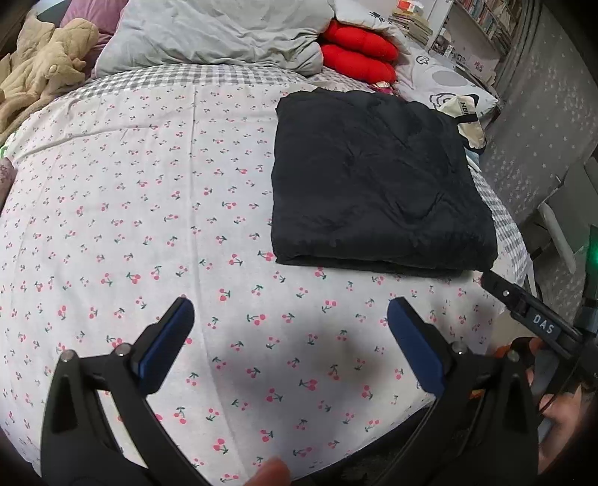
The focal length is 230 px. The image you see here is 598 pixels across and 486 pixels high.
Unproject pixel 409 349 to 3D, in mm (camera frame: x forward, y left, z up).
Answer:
(82, -52, -48)

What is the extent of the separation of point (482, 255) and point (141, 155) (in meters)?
0.495

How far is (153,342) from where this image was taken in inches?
2.79

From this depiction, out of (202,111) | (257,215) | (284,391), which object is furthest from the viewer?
(202,111)

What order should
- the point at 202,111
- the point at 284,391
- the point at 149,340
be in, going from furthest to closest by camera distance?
the point at 202,111
the point at 284,391
the point at 149,340

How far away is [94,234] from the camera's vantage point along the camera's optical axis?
187 mm

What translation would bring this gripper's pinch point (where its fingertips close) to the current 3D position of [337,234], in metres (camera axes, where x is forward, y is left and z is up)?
(0.102, -0.048, 0.039)

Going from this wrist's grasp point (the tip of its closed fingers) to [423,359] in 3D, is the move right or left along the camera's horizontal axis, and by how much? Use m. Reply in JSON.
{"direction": "right", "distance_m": 0.052}

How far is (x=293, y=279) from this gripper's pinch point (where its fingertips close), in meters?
0.130

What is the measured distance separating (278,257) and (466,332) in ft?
1.109

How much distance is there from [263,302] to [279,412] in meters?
0.120

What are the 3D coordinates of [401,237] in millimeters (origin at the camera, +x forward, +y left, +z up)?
(226, -119, 0)

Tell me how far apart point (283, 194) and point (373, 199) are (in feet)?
0.334

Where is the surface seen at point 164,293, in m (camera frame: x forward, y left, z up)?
(0.202, 0.126, -0.056)

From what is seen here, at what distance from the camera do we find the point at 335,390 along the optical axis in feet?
0.669

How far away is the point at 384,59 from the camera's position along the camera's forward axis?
68.7 cm

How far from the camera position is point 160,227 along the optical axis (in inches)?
8.80

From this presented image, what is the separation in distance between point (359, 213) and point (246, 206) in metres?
0.133

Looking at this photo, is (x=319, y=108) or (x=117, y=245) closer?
(x=117, y=245)

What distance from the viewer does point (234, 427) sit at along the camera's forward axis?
15.8 centimetres

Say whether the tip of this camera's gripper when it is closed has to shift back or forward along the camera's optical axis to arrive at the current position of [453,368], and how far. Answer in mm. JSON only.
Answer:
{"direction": "back", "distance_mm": 73}

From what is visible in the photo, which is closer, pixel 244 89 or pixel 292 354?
pixel 292 354

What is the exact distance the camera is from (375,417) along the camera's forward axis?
191mm

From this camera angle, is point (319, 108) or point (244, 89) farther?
point (244, 89)

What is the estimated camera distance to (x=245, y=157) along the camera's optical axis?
31.3 cm

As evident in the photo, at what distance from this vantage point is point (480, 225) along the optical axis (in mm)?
231

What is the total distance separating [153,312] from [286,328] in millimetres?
139
